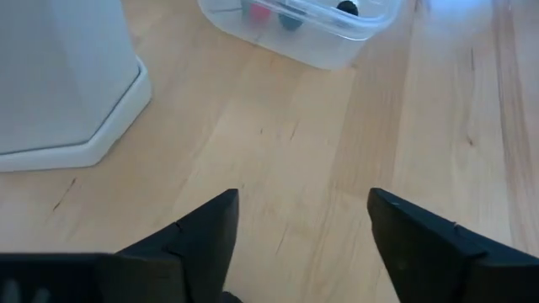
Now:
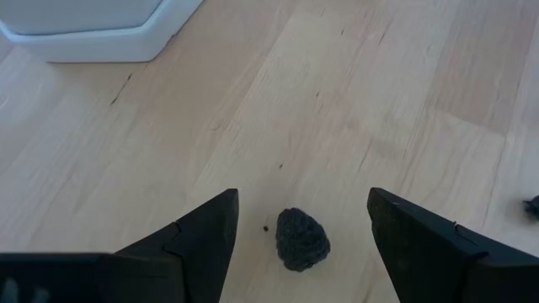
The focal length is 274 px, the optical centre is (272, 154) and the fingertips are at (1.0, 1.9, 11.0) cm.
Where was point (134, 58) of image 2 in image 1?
[78, 164]
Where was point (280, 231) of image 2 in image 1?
out of view
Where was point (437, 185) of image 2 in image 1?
[340, 257]
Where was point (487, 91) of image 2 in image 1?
[372, 172]
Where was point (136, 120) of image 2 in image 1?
[79, 222]
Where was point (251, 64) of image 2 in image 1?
[186, 162]
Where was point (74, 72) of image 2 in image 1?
[20, 178]
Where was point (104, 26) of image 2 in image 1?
[51, 145]
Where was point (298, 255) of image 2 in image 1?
out of view
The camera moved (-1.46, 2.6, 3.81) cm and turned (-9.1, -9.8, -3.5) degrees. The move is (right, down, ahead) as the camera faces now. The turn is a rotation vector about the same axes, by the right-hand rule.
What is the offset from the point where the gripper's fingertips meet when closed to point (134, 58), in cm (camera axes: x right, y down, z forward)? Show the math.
In image 1: (78, 164)
Lens distortion: small
With the camera's turn undone = (78, 164) rotated by (9.1, 9.8, 3.5) degrees = (141, 112)
Disparity in y = 112 − 58 = 54 px
Pixels from centre = 112 − 154 = -42 px
Depth = (focal length × move down − pixels from centre × move ahead) ÷ disparity = (274 × 2.6 − (-42) × 3.81) ÷ 54 = (712.4 − (-160.02)) ÷ 54 = 872.42 ÷ 54 = 16.2 cm
Right of the camera = (x − centre x) × depth ÷ focal length = (134 − 272) × 16.2 ÷ 274 = -8.2 cm
Down from the camera = (y − centre y) × depth ÷ focal length = (58 − 154) × 16.2 ÷ 274 = -5.7 cm
From the fingertips = (right, down, depth) − fingertips = (-8.2, -5.7, 16.2) − (1.0, 1.9, 11.0) = (-9.2, -7.6, 5.2) cm
Would the fingertips close on that exact spot? no
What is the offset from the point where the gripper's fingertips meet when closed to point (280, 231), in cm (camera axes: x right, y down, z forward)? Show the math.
In image 1: out of view, so can't triangulate
Depth by eye ≈ 12.9 cm
Right of the camera = (x − centre x) × depth ÷ focal length = (280 − 272) × 12.9 ÷ 274 = 0.4 cm
Down from the camera = (y − centre y) × depth ÷ focal length = (231 − 154) × 12.9 ÷ 274 = 3.6 cm
From the fingertips = (right, down, depth) − fingertips = (0.4, 3.6, 12.9) − (1.0, 1.9, 11.0) = (-0.6, 1.7, 1.9) cm
Would the fingertips close on that exact spot? no
